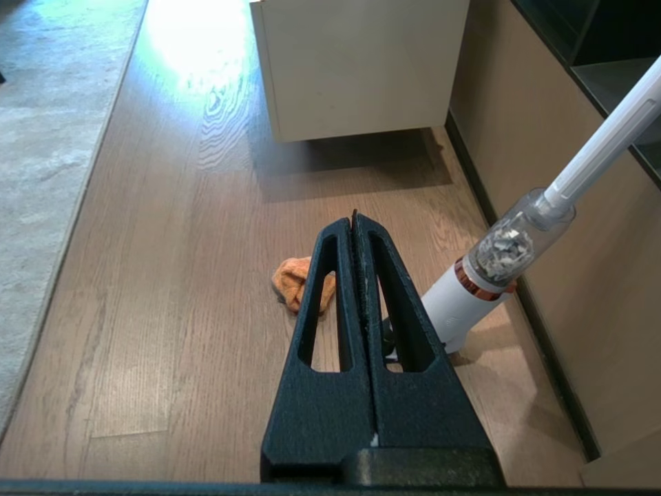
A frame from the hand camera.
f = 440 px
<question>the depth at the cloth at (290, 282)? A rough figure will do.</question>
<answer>Approx. 797 mm</answer>
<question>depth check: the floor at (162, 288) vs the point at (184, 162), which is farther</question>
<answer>The point at (184, 162)</answer>
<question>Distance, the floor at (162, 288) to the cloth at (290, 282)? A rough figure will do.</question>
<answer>Approx. 272 mm</answer>
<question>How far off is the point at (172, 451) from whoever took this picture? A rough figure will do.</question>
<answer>Approx. 677 mm</answer>
